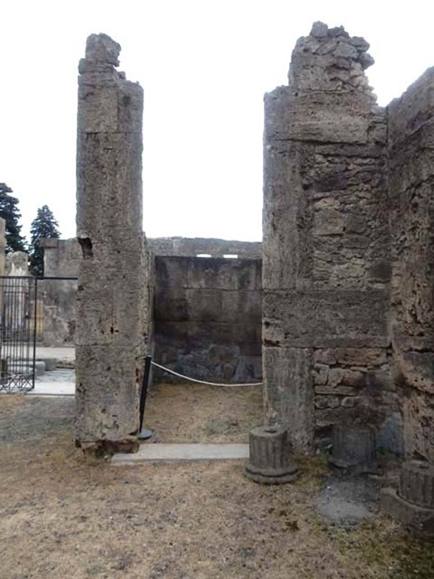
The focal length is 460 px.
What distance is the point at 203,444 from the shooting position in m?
4.73

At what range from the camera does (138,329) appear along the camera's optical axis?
4.54 metres

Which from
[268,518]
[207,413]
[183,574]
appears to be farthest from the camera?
[207,413]

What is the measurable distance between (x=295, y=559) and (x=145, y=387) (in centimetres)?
265

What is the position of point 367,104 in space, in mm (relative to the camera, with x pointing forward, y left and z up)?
(4668, -1526, 1877)

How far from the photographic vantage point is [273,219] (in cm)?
462

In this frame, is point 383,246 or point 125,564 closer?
point 125,564

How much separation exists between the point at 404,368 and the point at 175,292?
4598mm

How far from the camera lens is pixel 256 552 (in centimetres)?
279

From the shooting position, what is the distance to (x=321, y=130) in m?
4.62

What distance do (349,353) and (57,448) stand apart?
123 inches

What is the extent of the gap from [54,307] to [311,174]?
10.8m

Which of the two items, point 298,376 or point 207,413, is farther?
point 207,413

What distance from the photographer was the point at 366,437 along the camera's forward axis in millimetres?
4125

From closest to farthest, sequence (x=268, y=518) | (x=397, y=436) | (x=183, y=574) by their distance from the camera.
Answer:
(x=183, y=574) → (x=268, y=518) → (x=397, y=436)

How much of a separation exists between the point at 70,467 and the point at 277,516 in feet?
6.55

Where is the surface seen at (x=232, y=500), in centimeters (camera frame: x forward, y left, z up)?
(351, -12, -162)

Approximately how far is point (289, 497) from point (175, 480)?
3.11ft

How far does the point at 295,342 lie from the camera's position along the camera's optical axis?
4.54 meters

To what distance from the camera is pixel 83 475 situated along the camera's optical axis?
13.2ft

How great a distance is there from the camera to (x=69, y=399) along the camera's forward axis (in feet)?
24.1

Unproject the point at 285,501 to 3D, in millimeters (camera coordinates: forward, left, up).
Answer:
(3516, -526, -1622)

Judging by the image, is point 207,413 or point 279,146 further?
point 207,413
